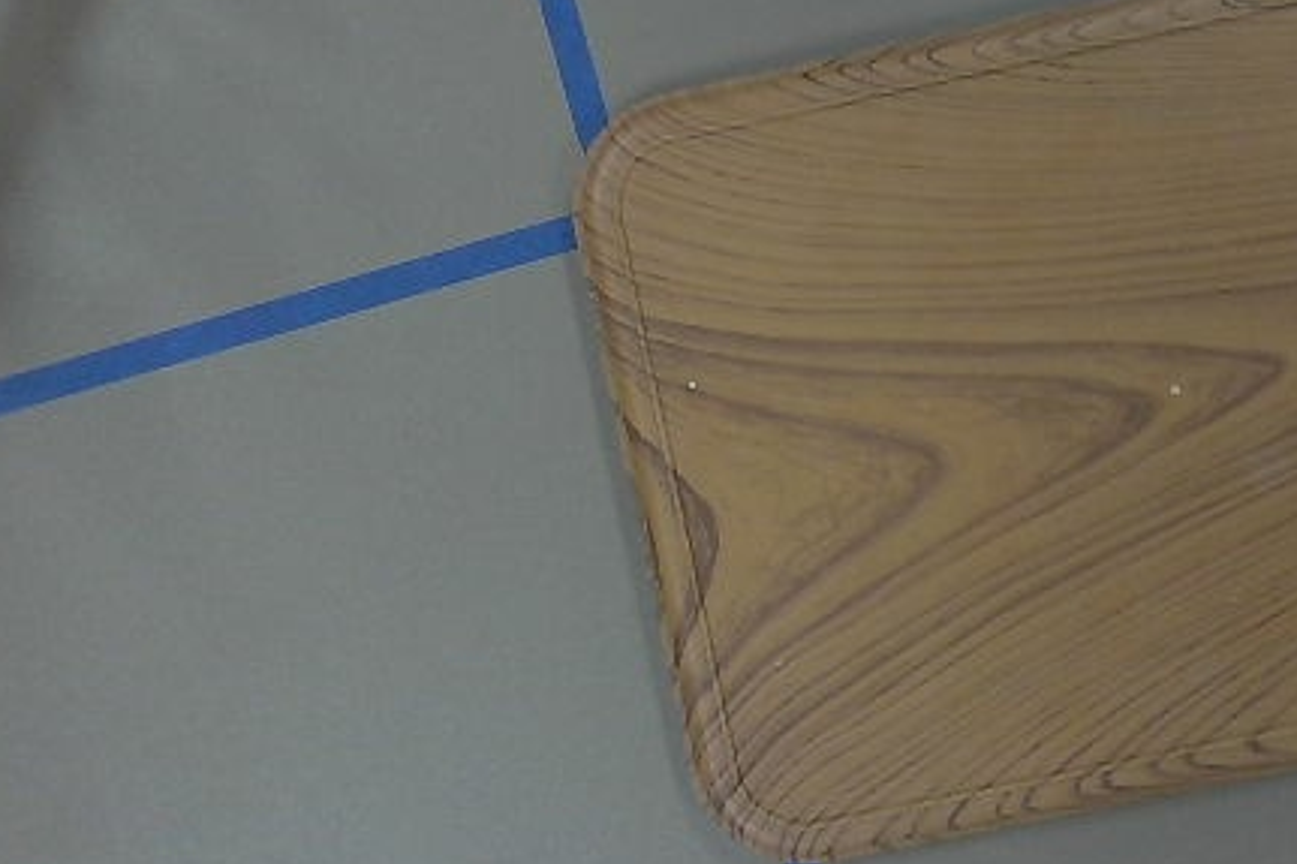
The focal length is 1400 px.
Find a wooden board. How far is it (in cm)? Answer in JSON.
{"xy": [1190, 383], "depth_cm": 37.2}
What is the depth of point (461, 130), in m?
0.396
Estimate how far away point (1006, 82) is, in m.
0.377
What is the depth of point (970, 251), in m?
0.376
